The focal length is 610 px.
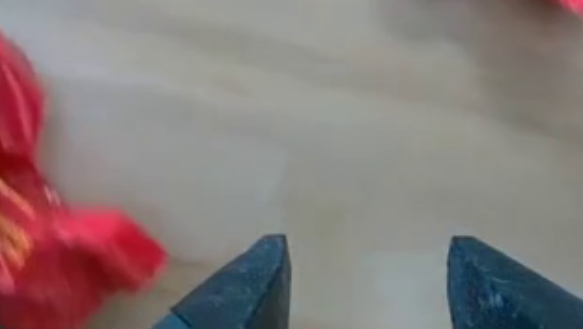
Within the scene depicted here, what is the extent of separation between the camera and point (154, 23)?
0.522ft

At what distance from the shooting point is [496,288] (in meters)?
0.082

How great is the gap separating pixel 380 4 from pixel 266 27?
34 mm

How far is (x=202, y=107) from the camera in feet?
0.529

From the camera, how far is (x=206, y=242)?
160mm

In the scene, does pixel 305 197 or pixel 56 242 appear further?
pixel 305 197

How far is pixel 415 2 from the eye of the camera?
175mm

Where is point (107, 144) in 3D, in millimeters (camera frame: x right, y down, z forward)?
(-47, -5, 156)

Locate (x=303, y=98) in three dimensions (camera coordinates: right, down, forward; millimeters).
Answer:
(3, -18, 167)

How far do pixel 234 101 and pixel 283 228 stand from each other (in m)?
0.037

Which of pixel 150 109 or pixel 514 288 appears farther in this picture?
pixel 150 109

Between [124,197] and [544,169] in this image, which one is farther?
[544,169]

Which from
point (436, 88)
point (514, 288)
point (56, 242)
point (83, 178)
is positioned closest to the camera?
point (514, 288)

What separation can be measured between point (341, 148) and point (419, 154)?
0.078 feet

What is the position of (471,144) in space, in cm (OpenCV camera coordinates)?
(5.4, -0.6, 17.8)

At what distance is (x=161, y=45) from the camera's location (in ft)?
0.523

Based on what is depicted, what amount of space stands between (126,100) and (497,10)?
11.2 cm

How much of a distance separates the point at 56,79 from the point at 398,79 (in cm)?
9.2

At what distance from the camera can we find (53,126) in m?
0.153

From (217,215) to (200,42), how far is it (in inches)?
1.82

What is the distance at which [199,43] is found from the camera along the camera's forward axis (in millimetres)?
161

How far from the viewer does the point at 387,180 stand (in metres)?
0.172

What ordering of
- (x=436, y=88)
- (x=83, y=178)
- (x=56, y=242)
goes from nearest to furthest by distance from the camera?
(x=56, y=242)
(x=83, y=178)
(x=436, y=88)
